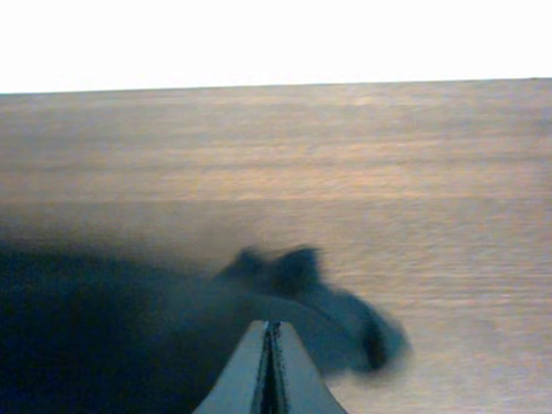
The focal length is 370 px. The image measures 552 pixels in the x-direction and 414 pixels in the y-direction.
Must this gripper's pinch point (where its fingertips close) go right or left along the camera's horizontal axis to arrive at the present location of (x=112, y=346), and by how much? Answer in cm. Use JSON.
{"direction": "left", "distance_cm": 11.9}

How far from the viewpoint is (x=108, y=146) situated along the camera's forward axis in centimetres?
37.4

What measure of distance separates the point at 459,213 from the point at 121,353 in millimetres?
295

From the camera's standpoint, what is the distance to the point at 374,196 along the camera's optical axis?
13.22 inches

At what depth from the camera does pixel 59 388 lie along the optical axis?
0.258 metres

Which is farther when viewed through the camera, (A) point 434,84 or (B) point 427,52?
(A) point 434,84

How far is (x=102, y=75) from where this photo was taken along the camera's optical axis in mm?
397

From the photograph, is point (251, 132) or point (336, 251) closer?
point (336, 251)

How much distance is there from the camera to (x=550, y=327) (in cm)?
27.7

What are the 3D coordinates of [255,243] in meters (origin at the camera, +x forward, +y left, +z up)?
(0.316, 0.017, -0.031)

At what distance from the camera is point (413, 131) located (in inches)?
14.58

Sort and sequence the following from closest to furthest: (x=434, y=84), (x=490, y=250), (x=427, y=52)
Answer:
(x=490, y=250), (x=427, y=52), (x=434, y=84)

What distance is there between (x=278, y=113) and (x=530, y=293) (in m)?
0.272

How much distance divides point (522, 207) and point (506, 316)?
4.02 inches

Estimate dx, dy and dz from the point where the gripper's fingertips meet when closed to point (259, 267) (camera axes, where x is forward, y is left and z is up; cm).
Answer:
(20.9, 1.1, -1.5)

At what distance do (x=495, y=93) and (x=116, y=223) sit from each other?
40.0 centimetres

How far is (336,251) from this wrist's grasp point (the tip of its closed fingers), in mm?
222

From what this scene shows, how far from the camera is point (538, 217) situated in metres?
0.321

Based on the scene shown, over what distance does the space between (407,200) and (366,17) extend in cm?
17.1

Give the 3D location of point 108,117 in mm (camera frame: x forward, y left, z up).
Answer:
(394, 179, 95)

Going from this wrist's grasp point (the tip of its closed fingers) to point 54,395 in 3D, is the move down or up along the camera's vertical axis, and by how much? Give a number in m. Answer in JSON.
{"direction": "down", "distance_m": 0.098}

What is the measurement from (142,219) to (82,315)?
92mm

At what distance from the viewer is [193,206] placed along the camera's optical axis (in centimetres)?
33.6

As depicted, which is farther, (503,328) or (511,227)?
(511,227)

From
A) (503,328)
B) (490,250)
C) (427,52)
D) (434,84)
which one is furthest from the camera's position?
(434,84)

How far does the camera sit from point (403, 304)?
28.8 cm

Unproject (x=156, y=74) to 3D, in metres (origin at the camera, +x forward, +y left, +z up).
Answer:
(0.397, 0.128, 0.143)
